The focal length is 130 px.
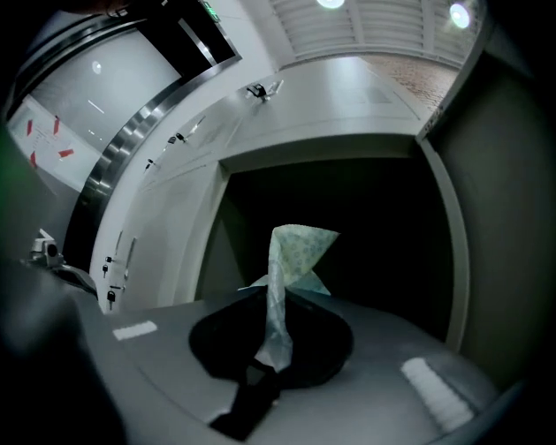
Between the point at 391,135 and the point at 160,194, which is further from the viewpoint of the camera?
the point at 160,194

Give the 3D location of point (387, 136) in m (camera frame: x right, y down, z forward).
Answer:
(0.109, -0.086, 0.096)

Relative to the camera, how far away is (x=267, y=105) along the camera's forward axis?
20.2 centimetres

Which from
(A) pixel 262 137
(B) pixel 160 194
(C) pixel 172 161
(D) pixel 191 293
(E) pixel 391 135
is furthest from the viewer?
(C) pixel 172 161

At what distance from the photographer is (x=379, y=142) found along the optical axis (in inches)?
4.08

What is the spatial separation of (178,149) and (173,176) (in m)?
0.163

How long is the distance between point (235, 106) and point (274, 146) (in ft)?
0.882

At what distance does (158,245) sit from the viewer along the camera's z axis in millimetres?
172

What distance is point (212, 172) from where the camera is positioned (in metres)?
0.175

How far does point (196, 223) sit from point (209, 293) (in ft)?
0.348

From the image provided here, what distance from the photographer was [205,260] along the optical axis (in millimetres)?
178

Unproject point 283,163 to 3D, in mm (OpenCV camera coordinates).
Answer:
(7, -74, 160)

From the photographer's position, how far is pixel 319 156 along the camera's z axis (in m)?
0.139

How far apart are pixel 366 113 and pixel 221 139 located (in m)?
0.231

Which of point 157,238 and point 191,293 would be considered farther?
point 157,238

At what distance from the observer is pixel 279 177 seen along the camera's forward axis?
0.188 meters

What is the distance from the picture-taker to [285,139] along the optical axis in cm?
14.1

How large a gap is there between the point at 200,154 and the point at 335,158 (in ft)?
0.807

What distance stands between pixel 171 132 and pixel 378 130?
36.02 inches

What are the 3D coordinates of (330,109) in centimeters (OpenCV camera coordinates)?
(6.7, -14.7, 13.6)

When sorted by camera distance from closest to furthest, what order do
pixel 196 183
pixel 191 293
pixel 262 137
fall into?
pixel 191 293, pixel 262 137, pixel 196 183

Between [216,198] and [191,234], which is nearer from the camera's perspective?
[191,234]

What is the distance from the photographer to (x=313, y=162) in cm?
14.9
